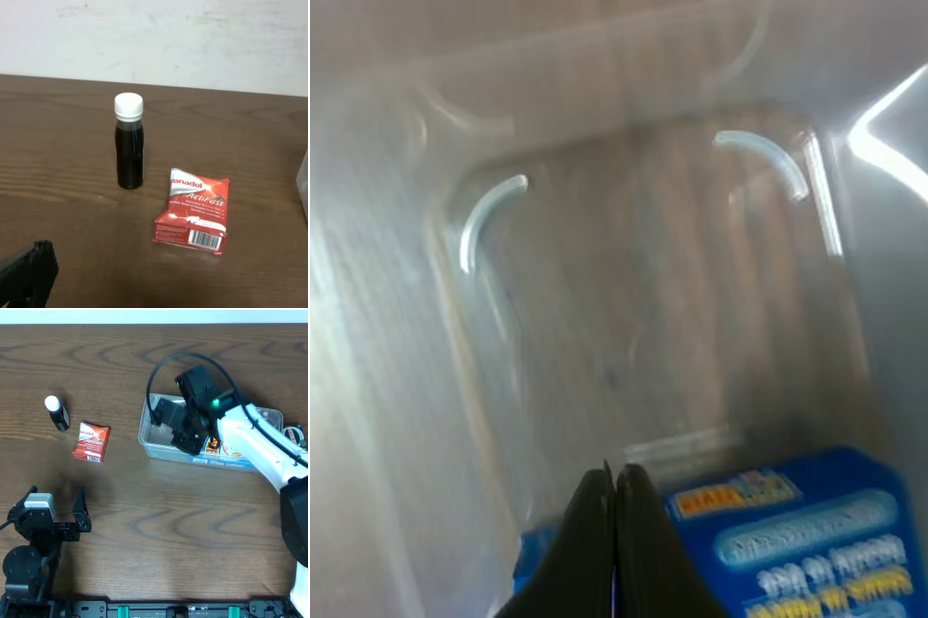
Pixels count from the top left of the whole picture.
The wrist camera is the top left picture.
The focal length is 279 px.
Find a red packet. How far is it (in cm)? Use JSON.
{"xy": [192, 220], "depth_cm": 26.7}
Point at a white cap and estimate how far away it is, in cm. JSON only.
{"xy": [128, 106], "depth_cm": 28.7}
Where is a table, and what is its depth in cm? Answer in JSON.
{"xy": [183, 274], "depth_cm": 25.9}
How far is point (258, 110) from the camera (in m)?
0.54
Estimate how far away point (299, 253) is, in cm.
29.1
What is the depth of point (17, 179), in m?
0.33
